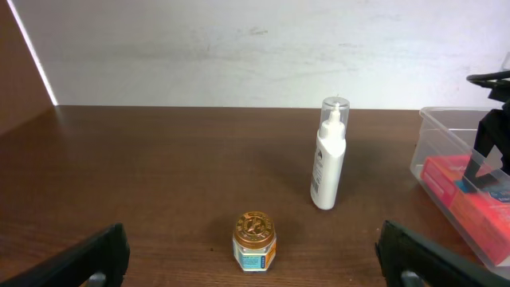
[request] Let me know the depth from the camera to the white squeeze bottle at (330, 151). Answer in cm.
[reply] 29.7
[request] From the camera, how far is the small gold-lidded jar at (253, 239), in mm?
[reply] 249
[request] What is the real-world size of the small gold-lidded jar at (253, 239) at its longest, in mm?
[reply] 59
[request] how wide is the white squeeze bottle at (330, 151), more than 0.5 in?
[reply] Yes.
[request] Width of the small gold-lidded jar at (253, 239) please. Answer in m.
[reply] 0.042
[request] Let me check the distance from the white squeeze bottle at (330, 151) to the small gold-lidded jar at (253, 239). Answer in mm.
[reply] 130
